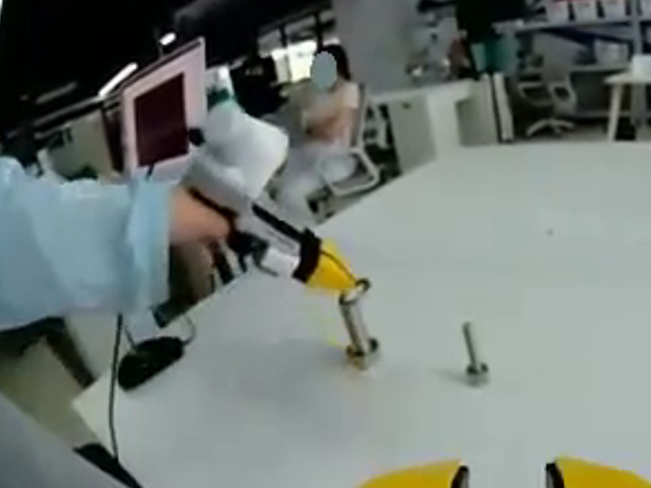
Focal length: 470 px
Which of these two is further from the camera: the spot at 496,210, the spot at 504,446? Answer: The farther one is the spot at 496,210.
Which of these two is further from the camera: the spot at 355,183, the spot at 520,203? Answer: The farther one is the spot at 355,183.
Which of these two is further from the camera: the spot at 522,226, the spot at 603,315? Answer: The farther one is the spot at 522,226.
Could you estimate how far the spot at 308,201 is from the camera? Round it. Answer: Roughly 244 cm from the viewpoint.
